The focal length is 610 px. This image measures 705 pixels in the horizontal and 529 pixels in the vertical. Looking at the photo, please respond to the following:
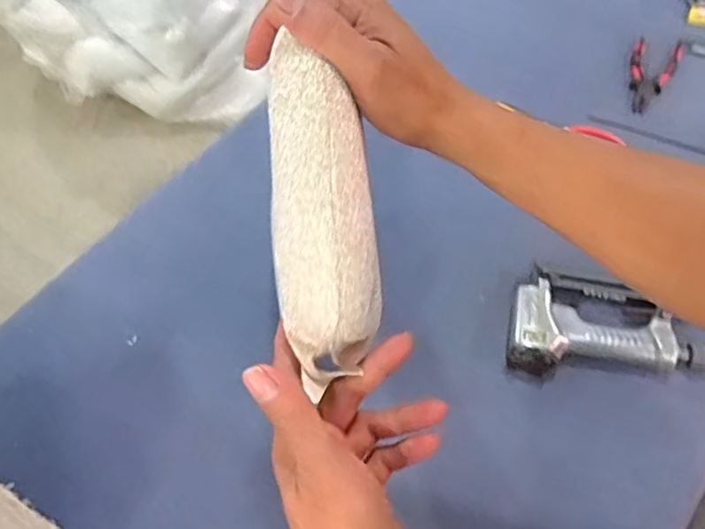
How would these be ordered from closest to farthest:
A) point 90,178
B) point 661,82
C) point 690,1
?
point 661,82
point 690,1
point 90,178

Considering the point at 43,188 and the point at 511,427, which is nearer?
the point at 511,427

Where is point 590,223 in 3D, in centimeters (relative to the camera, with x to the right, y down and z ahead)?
(13.2, -2.3, 33.9)

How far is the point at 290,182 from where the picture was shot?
1.020 ft

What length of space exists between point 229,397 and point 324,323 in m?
0.444

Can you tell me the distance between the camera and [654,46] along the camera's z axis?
3.076ft

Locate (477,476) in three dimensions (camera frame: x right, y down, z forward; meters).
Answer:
(0.128, 0.217, 0.624)

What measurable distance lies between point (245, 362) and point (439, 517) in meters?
0.287

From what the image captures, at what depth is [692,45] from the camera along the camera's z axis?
0.920 m

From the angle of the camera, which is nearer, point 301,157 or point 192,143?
point 301,157

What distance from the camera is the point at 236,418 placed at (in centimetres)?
70.2

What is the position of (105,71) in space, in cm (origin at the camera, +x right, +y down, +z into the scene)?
(-74.2, -57.8, 182.5)

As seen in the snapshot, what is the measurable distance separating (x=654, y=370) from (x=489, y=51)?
0.568 metres

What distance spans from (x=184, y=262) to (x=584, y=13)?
75.6cm

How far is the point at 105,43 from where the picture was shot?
1773 millimetres

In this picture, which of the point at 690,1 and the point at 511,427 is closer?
the point at 511,427

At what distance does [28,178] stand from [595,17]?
1802 millimetres

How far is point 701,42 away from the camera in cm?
92.5

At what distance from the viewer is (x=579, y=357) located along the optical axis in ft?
2.179

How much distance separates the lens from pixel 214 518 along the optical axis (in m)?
0.642

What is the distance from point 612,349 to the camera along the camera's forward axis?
2.157 ft

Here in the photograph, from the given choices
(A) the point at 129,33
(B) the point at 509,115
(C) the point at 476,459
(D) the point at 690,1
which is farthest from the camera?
(A) the point at 129,33

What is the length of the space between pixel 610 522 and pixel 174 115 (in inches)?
71.61
